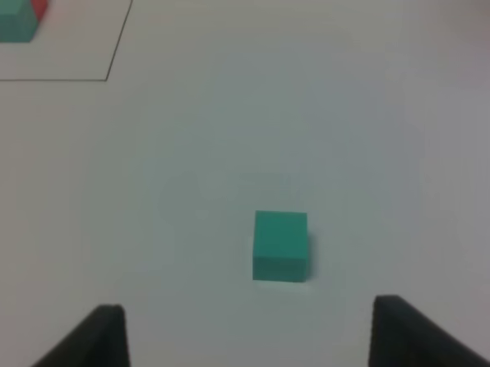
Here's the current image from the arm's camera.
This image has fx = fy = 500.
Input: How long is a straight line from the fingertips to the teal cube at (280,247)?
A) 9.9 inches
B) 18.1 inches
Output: A)
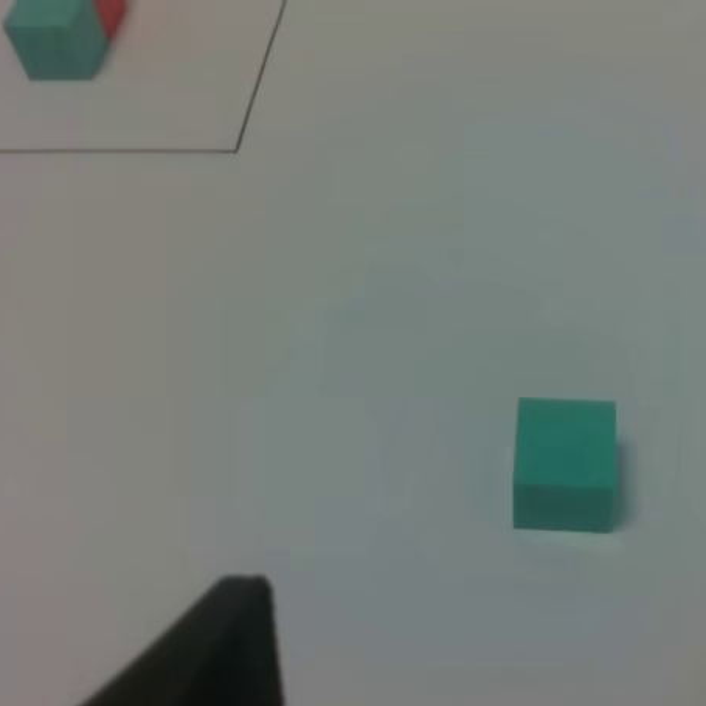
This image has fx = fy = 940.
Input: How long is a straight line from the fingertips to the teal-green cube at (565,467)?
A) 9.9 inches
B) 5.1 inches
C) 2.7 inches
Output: A)
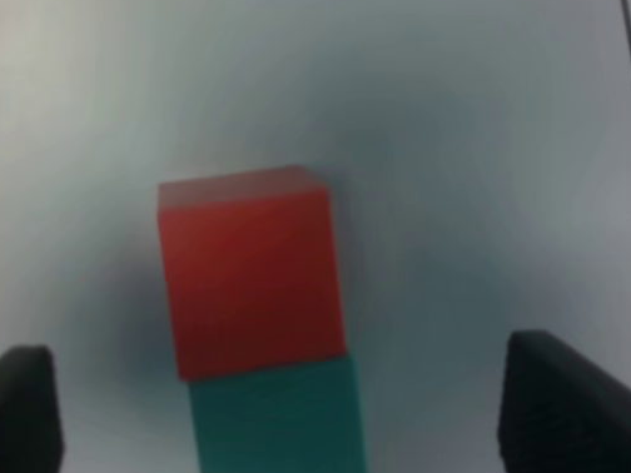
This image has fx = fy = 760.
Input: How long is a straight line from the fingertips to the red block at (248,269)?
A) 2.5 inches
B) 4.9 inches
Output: A)
